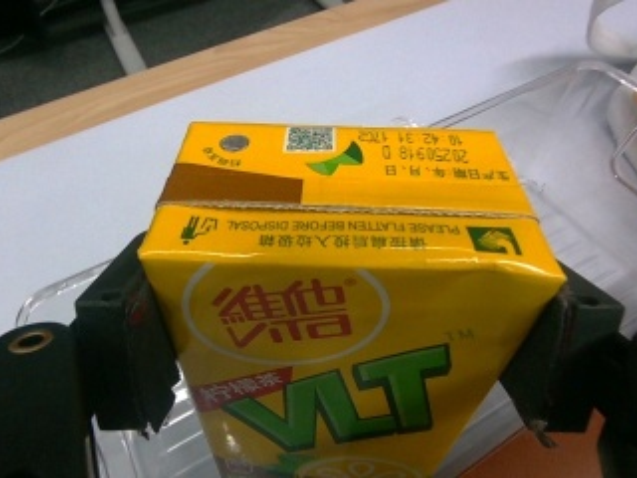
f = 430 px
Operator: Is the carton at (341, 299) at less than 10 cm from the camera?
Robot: Yes
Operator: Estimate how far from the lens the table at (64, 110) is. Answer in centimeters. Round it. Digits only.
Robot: 33
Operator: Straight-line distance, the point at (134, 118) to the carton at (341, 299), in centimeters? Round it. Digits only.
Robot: 28
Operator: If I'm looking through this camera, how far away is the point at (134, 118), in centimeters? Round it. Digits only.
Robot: 30
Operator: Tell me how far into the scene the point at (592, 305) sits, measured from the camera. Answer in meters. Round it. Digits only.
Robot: 0.07
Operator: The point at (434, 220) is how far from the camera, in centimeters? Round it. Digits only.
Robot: 8
